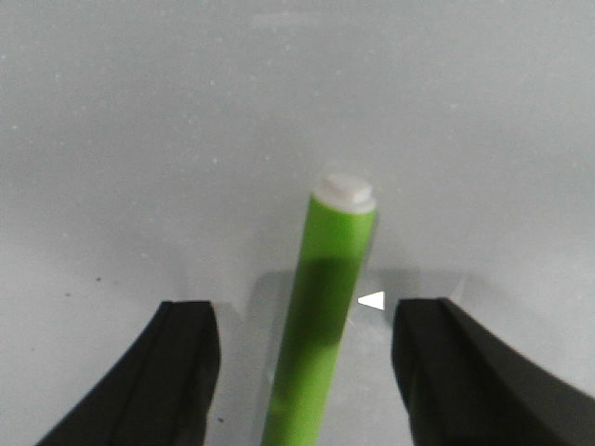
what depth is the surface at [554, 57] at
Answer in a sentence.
In camera coordinates, the surface at [554, 57] has a depth of 9.9cm.
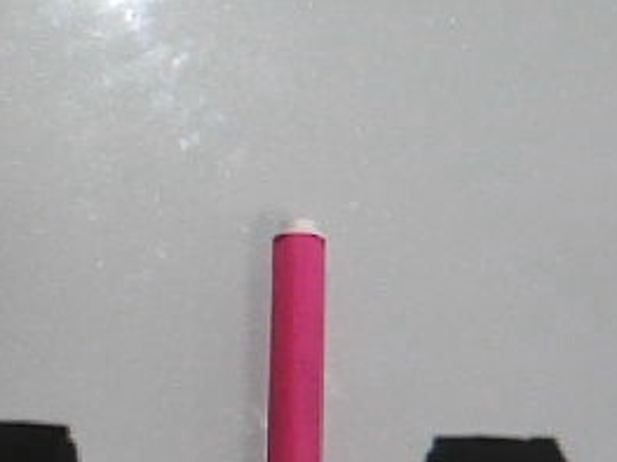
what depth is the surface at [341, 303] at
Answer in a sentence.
In camera coordinates, the surface at [341, 303] has a depth of 34.3cm.
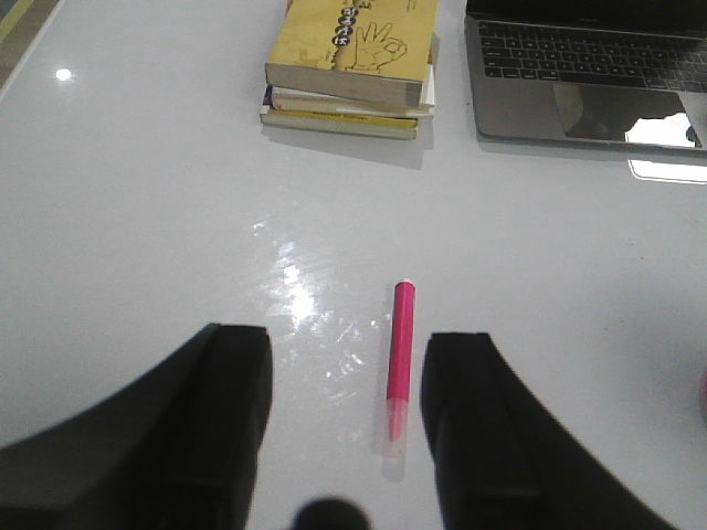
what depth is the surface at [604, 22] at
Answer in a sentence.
In camera coordinates, the surface at [604, 22] has a depth of 65.4cm.
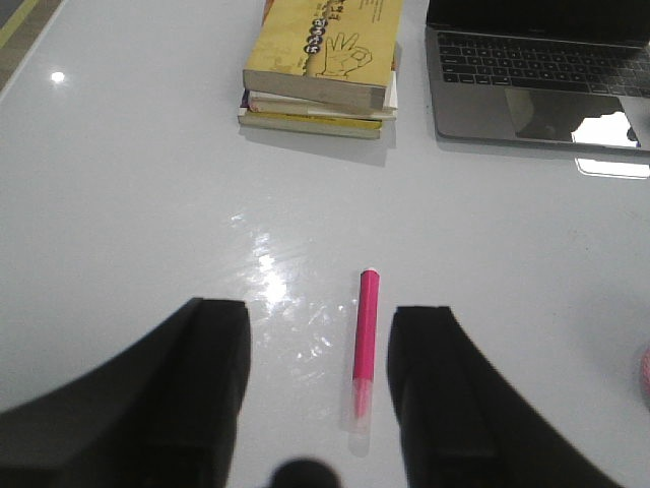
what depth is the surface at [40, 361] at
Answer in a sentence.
In camera coordinates, the surface at [40, 361] has a depth of 37.1cm.
